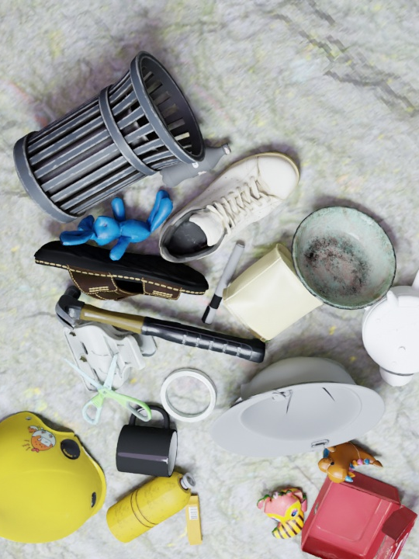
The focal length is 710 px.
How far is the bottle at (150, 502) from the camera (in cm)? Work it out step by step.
Opposite edges: (109, 530), (193, 479)
Actual size parallel to the image plane ≈ 16.6 cm
Size in the image = √((193 - 109)² + (530 - 479)²) = 98 px
Distance = focal length · actual size / size in the image = 710 · 16.6 / 98 = 120.3 cm
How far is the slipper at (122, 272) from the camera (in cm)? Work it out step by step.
Opposite edges: (35, 259), (208, 288)
Actual size parallel to the image plane ≈ 26.7 cm
Size in the image = √((208 - 35)² + (288 - 259)²) = 175 px
Distance = focal length · actual size / size in the image = 710 · 26.7 / 175 = 108.3 cm
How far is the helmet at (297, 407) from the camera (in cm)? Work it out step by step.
Opposite edges: (210, 426), (383, 400)
Actual size parallel to the image plane ≈ 27.0 cm
Size in the image = √((383 - 210)² + (426 - 400)²) = 175 px
Distance = focal length · actual size / size in the image = 710 · 27.0 / 175 = 109.5 cm
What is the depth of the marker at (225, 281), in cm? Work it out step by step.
Opposite edges: (242, 240), (205, 323)
Actual size parallel to the image plane ≈ 14.3 cm
Size in the image = √((242 - 205)² + (323 - 240)²) = 91 px
Distance = focal length · actual size / size in the image = 710 · 14.3 / 91 = 111.6 cm
